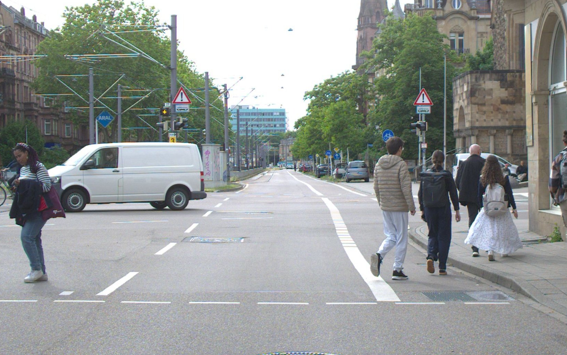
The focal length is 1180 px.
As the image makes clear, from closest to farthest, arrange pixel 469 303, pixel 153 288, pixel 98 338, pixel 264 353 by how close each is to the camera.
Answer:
pixel 264 353 < pixel 98 338 < pixel 469 303 < pixel 153 288

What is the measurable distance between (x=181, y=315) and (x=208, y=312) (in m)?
0.39

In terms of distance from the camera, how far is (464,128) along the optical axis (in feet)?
257

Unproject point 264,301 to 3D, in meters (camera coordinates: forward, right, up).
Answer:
(12.35, -0.20, -1.29)

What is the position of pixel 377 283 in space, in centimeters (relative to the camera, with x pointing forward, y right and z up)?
(1456, 116, -130)

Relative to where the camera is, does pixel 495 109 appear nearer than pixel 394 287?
No

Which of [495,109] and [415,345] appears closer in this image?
[415,345]

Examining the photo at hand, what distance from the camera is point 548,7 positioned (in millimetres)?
20833

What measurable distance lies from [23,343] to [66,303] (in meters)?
2.66

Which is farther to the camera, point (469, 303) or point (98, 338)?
point (469, 303)

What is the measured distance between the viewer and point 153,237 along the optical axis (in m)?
22.9

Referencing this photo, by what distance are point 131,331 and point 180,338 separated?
623mm

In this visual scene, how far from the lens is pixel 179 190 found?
111 feet

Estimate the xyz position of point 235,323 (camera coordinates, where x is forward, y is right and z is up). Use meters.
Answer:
(10.87, -0.44, -1.33)

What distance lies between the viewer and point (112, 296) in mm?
12837

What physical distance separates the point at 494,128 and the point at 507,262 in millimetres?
56133

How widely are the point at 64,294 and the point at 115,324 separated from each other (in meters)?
2.55

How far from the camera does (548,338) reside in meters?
9.89

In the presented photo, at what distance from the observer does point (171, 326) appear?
1052cm

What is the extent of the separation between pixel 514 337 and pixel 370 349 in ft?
4.43

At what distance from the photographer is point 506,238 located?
55.8ft

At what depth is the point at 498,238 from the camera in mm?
16966

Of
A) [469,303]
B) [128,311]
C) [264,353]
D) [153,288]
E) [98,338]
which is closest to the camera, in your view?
[264,353]
